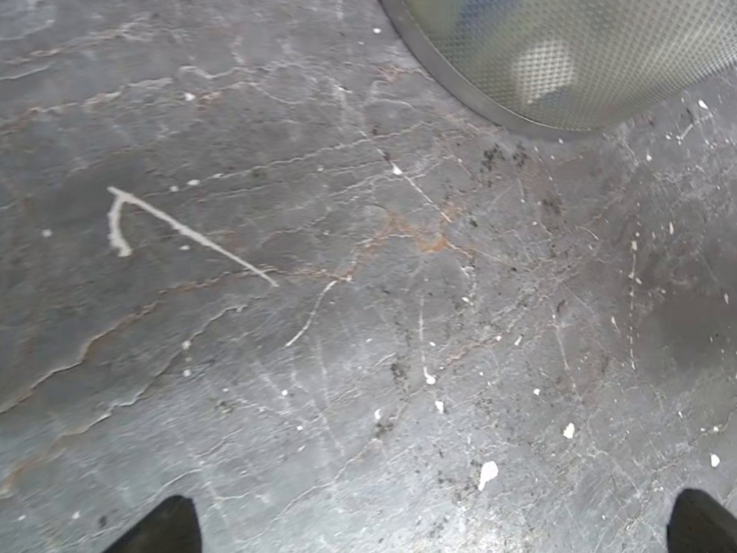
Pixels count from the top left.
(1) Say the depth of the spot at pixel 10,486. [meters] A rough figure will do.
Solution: 0.18
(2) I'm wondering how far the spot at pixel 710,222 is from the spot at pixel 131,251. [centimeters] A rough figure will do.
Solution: 34
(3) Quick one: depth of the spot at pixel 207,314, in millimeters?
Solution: 206
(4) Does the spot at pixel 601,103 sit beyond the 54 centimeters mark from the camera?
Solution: no
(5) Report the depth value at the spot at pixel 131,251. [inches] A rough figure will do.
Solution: 8
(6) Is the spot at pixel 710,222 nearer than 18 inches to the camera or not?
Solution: yes
